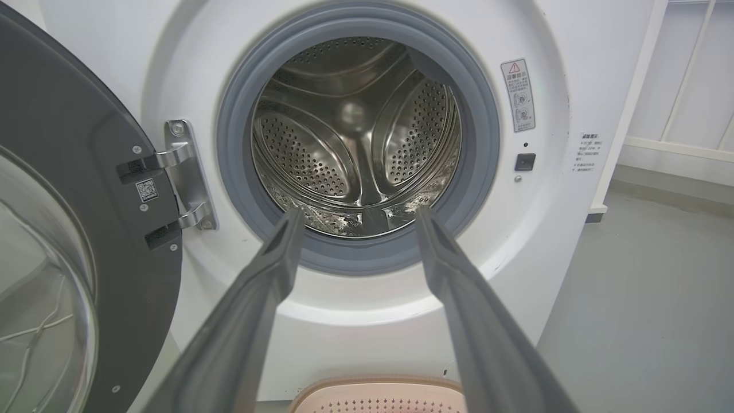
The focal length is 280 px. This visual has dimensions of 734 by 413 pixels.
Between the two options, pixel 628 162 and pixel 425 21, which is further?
pixel 628 162

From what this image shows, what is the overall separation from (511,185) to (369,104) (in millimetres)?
431

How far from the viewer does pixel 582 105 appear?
1.015 ft

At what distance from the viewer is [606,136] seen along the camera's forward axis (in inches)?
12.86

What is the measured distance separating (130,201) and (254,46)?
197 mm

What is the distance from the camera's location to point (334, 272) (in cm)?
42.0

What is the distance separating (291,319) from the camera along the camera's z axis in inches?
17.03

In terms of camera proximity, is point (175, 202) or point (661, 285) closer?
point (175, 202)

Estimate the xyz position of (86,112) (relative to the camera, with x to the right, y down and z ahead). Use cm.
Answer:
(-23.4, -7.3, 22.7)

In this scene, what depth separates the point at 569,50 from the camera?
28.4 centimetres

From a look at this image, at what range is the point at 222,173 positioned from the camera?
345 mm

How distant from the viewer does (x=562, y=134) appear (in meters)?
0.33

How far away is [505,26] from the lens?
0.29 m

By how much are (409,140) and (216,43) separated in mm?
532

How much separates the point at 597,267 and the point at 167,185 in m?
1.15

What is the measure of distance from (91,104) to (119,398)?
29.4 centimetres

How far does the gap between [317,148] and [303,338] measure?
0.46m

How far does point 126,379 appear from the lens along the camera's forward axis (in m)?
0.28

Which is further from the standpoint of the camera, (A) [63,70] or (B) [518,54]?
(B) [518,54]

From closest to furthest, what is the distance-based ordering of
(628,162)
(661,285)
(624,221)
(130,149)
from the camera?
(130,149) < (661,285) < (624,221) < (628,162)

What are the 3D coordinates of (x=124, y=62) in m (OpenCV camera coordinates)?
(-0.240, -0.135, 0.270)

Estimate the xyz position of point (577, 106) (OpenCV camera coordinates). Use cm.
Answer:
(23.7, -10.3, 31.0)

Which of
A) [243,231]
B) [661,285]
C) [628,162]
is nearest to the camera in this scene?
[243,231]
